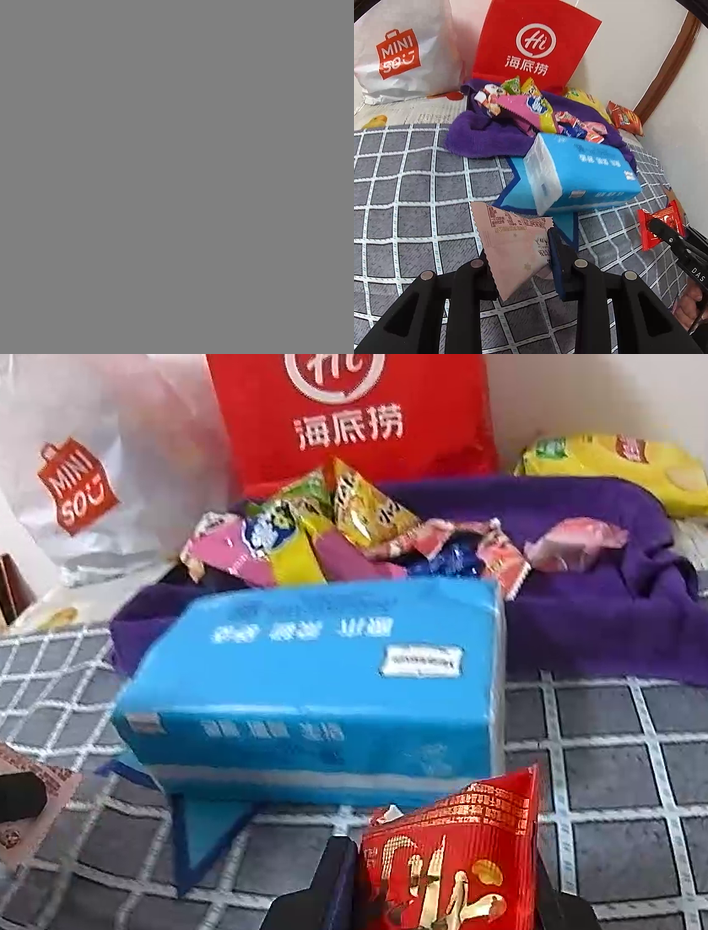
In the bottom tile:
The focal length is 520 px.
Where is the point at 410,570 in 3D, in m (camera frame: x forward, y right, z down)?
(0.311, 0.033, -0.043)

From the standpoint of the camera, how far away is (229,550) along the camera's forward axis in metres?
0.31

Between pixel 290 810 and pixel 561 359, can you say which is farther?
pixel 561 359

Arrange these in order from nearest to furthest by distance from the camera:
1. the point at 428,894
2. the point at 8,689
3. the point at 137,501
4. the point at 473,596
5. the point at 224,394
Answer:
the point at 428,894
the point at 473,596
the point at 8,689
the point at 224,394
the point at 137,501

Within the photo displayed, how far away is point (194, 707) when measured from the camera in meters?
0.19

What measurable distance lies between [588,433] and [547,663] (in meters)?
0.34

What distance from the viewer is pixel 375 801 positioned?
0.19 m

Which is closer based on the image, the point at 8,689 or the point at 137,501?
the point at 8,689

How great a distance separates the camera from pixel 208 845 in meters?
0.20

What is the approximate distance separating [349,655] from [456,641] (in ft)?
0.12

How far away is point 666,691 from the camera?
0.691 feet

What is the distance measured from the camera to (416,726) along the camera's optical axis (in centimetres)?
15.9

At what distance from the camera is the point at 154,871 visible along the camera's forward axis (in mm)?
193

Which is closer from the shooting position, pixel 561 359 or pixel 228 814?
pixel 228 814

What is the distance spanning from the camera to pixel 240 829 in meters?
0.20

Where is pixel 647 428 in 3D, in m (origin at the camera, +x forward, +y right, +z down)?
(0.431, 0.281, -0.226)

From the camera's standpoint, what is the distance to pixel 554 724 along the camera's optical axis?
21.1 cm

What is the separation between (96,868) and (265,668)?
123 millimetres

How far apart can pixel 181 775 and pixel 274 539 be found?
0.490 ft

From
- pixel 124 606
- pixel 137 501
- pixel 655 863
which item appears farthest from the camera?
pixel 137 501

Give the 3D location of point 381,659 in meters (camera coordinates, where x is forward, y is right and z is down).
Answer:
(0.178, 0.010, 0.006)

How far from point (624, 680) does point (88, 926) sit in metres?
0.27

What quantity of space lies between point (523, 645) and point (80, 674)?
296 mm
